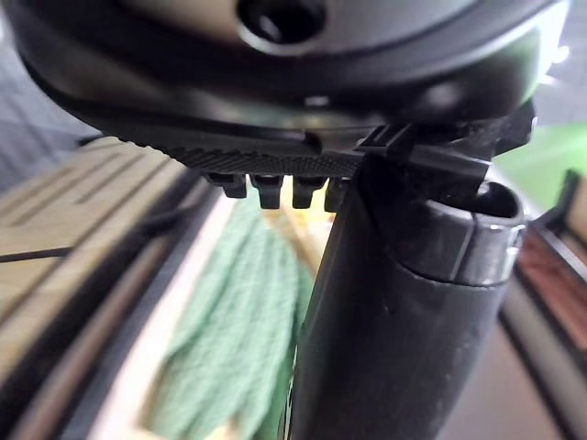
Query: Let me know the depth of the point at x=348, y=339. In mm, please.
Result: 64 mm.
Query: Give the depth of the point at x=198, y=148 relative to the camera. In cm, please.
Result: 6.0 cm.
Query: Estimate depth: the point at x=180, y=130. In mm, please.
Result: 51 mm.
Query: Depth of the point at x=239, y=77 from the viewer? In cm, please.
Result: 4.2 cm.
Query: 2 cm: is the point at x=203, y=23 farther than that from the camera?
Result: Yes.
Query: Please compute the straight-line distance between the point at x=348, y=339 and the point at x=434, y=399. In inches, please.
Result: 0.9 in.
